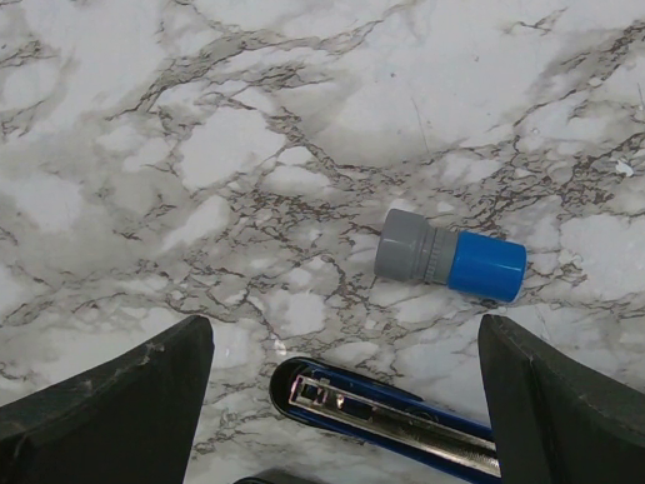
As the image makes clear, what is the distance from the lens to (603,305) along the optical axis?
0.790 feet

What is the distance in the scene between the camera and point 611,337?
0.779 feet

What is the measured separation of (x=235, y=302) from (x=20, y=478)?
0.680ft

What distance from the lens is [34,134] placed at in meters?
0.32

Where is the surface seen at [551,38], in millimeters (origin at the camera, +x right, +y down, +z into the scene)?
(118, -105, 270)

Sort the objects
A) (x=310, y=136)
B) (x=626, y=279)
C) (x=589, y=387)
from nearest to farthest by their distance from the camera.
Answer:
(x=589, y=387) < (x=626, y=279) < (x=310, y=136)

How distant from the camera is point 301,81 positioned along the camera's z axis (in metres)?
0.29

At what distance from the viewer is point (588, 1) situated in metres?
0.27

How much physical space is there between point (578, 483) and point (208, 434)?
21.9cm

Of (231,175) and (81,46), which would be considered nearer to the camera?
(231,175)

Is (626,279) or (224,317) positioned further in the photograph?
(224,317)

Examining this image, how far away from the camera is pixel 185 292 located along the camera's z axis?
283mm

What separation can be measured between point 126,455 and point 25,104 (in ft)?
0.94

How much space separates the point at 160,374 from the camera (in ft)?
0.37

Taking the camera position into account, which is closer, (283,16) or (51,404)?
(51,404)

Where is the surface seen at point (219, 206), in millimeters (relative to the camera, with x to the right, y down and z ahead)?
(-53, -18, 288)

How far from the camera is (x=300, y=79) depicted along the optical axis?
29.3 cm

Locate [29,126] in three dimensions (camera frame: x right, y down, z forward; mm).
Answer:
(-163, -64, 320)

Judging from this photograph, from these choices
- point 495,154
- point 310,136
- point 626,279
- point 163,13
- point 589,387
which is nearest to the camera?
point 589,387

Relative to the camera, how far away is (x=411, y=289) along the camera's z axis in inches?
10.24

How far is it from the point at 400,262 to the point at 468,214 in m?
0.05

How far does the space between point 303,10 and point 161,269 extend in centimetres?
15.8

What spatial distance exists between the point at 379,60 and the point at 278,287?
0.13 meters
